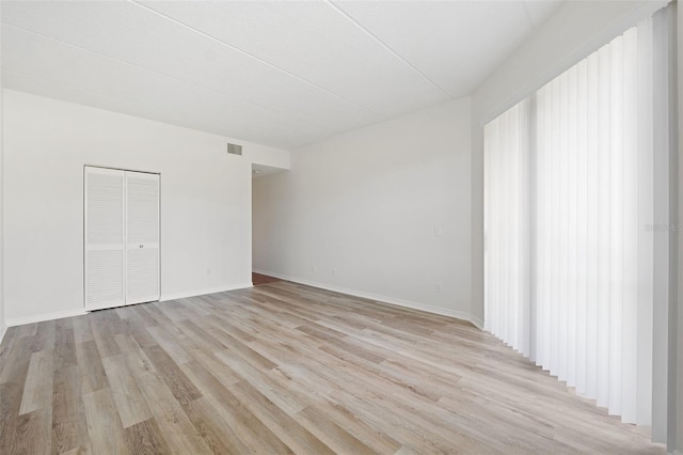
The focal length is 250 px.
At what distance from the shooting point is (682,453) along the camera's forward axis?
3.94 ft

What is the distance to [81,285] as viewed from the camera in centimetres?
360

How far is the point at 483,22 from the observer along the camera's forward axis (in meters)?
2.12

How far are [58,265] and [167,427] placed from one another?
11.3 ft

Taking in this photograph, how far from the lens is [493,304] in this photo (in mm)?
2885

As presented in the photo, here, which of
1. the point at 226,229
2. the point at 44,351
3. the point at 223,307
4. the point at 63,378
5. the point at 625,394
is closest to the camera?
the point at 625,394

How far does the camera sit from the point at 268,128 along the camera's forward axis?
4.60 metres

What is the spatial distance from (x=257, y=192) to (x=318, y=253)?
9.83ft

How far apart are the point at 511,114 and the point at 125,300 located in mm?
5788

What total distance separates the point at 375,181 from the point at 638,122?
315 cm

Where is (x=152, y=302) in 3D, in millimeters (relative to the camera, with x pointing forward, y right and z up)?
(4164, -3101, -1232)

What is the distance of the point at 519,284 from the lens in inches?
99.5

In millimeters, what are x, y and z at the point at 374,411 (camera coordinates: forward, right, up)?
(1651, 211, -1195)

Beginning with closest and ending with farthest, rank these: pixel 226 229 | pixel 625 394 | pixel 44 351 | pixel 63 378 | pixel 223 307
1. pixel 625 394
2. pixel 63 378
3. pixel 44 351
4. pixel 223 307
5. pixel 226 229

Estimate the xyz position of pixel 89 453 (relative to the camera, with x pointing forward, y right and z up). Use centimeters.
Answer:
(133, -132, -118)

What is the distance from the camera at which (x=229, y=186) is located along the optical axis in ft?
16.9

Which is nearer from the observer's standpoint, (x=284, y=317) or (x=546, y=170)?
(x=546, y=170)

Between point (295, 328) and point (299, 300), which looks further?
point (299, 300)

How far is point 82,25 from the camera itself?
2.11m

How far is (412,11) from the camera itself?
1.99 metres

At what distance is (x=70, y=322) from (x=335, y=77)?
4547 millimetres

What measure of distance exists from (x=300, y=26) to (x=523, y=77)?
6.75 ft

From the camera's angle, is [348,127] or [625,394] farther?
[348,127]
